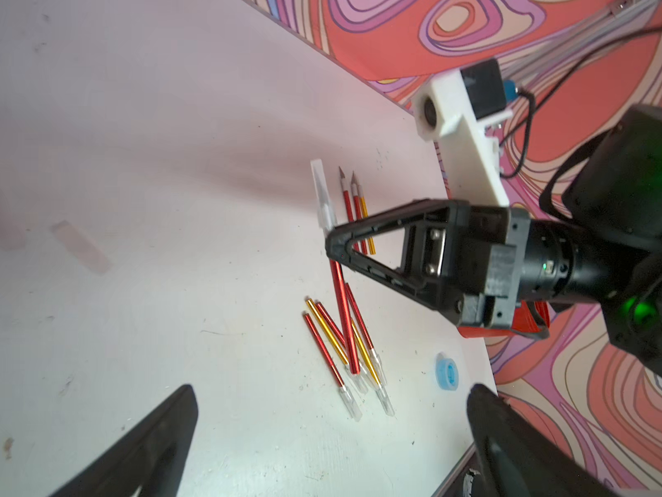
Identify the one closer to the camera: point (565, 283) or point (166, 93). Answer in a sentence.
When point (565, 283) and point (166, 93) are compared by distance to the camera, the closer is point (565, 283).
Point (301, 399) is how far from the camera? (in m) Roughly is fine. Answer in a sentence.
The distance between the lens and point (301, 399) is 0.31 m.
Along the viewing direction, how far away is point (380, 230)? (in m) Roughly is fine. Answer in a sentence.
From the viewpoint of this photo, point (380, 230) is 0.19 m away.
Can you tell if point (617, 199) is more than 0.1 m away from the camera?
Yes
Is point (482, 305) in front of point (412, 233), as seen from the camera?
Yes
